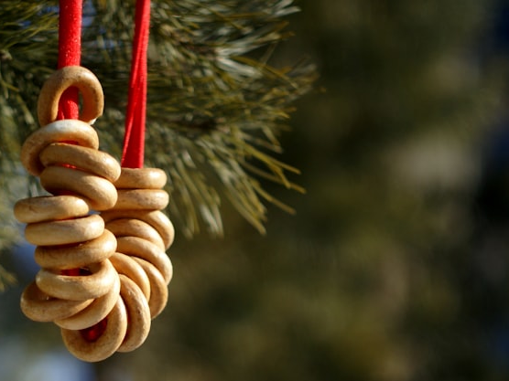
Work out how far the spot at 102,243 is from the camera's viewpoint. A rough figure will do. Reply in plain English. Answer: The camera is 70 cm from the spot at 102,243.
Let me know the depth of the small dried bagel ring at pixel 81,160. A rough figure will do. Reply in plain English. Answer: Estimated at 71 cm.
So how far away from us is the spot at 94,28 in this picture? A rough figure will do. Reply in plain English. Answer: The camera is 90 cm from the spot at 94,28.
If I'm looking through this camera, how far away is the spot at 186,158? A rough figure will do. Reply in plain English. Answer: Roughly 93 cm.
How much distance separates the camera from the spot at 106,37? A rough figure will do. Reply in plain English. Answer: 90 cm from the camera.
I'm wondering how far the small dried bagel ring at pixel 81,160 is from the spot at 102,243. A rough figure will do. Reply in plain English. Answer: That's roughly 5 cm.
